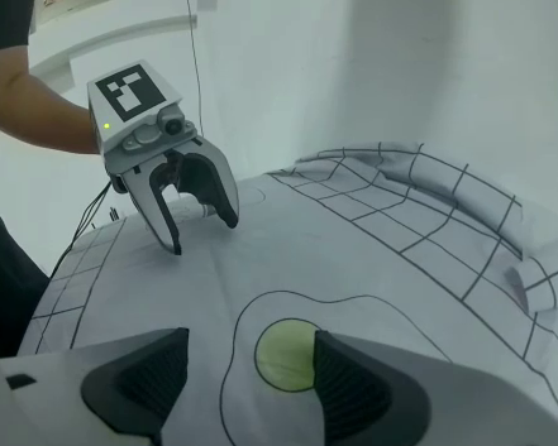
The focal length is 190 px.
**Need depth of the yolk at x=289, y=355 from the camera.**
Roughly 9.9 cm.

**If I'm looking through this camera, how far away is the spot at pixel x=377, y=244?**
18.5 cm, roughly.

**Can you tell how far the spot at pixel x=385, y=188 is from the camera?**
About 29.4 cm from the camera.

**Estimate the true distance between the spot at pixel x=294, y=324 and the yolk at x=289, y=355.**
They're about 2.2 cm apart.

